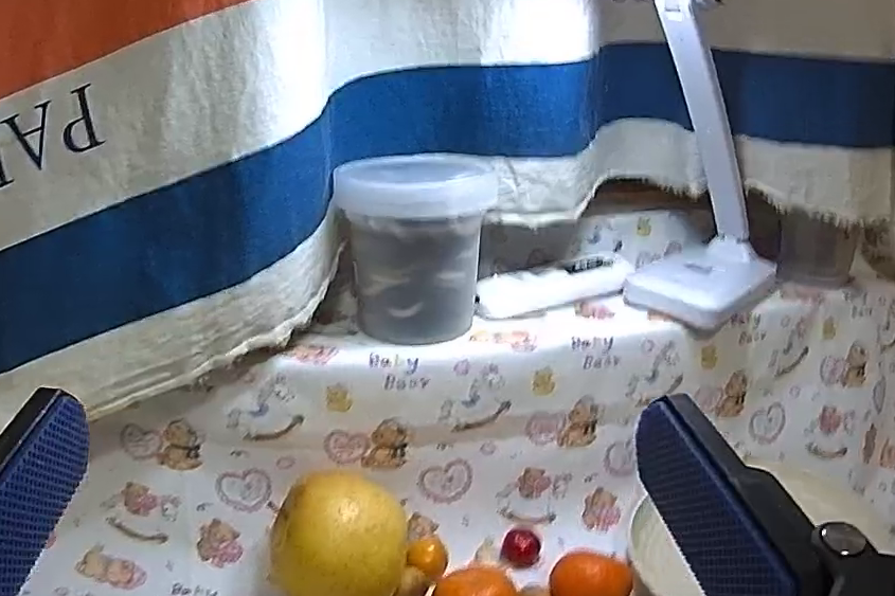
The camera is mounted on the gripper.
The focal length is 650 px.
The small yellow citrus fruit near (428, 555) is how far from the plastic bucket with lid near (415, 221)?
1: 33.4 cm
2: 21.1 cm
2
